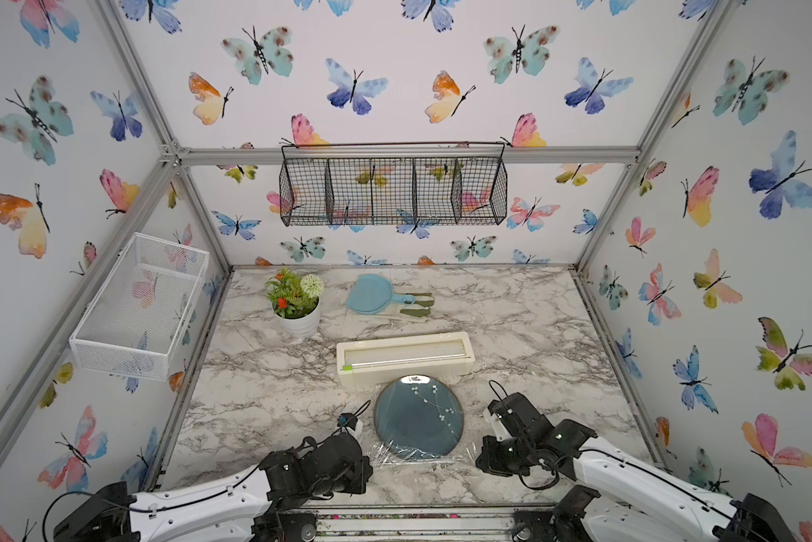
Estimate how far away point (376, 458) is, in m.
0.827
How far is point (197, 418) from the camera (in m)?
0.911
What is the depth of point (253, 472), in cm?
55.8
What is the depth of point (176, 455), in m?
0.855
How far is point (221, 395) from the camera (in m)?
0.955
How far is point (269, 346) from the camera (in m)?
1.041
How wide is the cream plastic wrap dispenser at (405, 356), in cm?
10.6
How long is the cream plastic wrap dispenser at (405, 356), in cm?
34.3
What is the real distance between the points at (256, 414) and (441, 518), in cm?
48.9
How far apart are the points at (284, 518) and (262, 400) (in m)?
0.283
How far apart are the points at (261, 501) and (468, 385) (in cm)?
58.0
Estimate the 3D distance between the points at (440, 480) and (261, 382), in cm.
50.3
